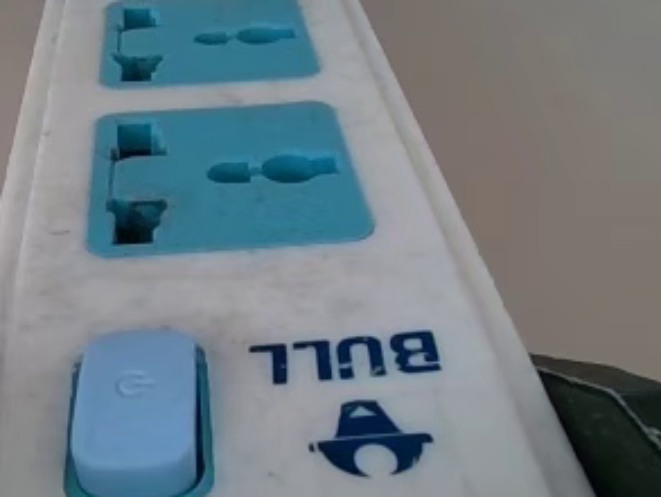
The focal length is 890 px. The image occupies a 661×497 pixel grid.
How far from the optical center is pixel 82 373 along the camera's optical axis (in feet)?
0.251

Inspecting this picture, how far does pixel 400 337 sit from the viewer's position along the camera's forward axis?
0.088 meters

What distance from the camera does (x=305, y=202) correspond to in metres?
0.107

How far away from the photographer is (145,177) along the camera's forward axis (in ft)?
0.359

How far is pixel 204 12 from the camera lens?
15.0 cm

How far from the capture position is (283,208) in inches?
4.14

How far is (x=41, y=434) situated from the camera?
0.075 metres

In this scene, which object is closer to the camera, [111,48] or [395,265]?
[395,265]

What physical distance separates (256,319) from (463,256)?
0.025 metres

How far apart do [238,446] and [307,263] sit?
0.026 metres

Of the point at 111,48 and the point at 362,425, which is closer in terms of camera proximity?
the point at 362,425

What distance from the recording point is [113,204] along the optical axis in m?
0.106

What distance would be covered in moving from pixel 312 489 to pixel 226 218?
0.039 meters

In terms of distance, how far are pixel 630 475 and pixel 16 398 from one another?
0.053 m

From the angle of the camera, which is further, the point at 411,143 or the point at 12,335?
the point at 411,143

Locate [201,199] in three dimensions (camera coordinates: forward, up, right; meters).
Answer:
(0.106, 0.006, -0.015)

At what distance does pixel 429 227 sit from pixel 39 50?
0.076 metres

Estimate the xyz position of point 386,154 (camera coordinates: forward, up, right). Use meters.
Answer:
(0.117, 0.012, 0.007)

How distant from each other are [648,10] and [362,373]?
213 millimetres

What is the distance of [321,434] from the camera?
3.07 inches

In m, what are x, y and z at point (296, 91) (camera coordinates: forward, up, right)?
(0.129, 0.022, -0.005)
